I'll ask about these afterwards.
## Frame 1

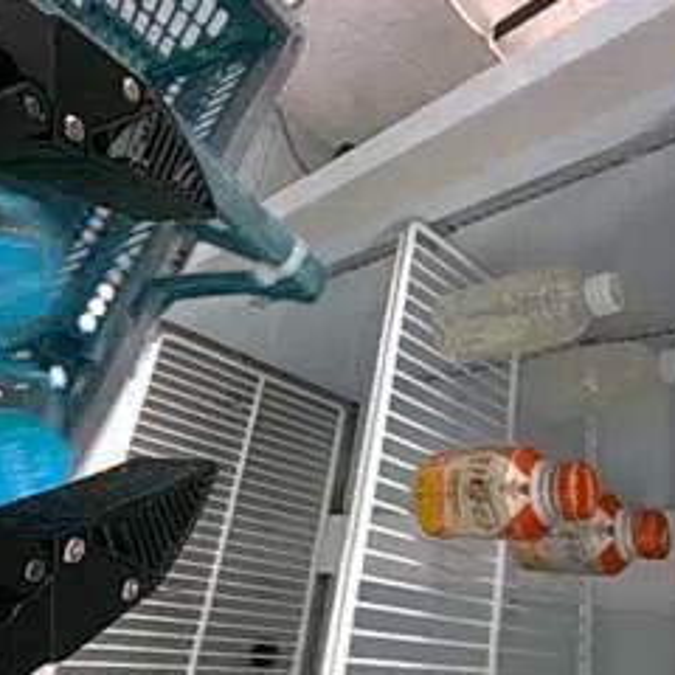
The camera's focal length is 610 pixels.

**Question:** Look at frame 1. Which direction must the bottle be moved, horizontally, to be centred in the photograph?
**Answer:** Left

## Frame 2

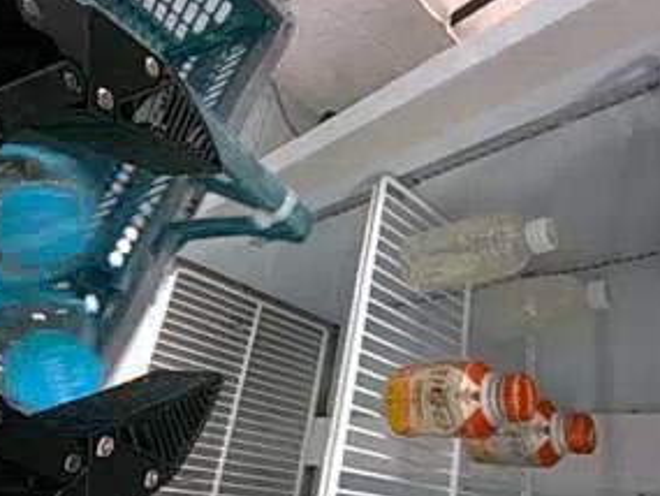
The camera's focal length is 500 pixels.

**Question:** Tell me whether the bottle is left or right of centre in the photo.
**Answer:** Right

